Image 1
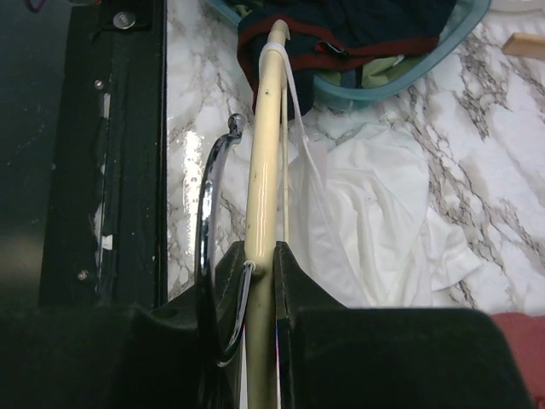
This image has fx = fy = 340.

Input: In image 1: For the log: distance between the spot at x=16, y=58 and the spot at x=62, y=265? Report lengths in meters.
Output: 0.294
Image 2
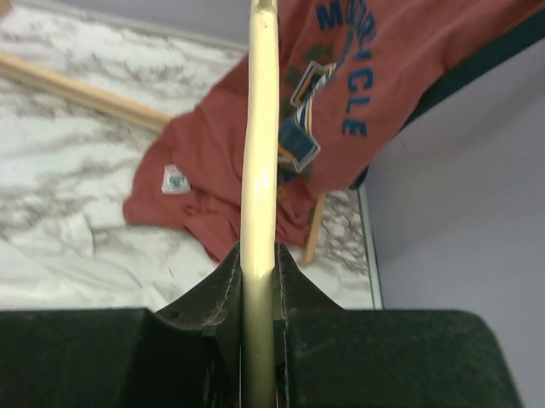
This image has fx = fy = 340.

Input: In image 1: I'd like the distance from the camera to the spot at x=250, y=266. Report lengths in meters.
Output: 0.122
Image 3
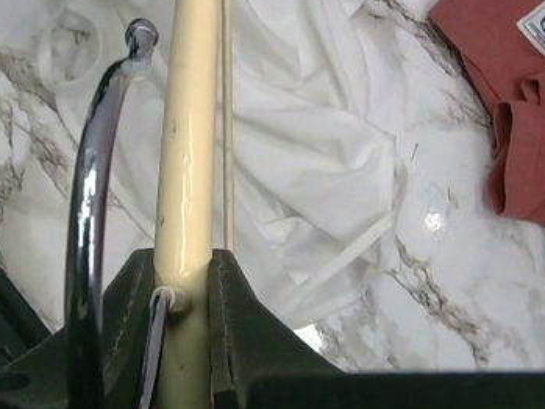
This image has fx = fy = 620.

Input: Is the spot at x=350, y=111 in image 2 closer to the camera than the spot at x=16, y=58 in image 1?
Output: Yes
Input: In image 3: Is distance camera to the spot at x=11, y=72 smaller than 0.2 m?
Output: No
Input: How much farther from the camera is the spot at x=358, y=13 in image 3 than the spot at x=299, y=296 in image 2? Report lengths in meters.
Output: 0.336
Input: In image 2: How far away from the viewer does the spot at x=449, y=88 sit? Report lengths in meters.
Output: 0.238
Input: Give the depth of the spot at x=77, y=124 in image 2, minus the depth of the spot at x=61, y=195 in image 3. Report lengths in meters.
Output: 0.133
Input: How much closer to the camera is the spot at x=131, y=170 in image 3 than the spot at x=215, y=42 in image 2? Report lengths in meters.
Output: 0.279
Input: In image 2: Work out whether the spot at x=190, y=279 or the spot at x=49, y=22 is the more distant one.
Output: spot at x=49, y=22
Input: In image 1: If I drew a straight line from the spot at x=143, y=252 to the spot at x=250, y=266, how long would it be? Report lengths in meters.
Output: 0.276
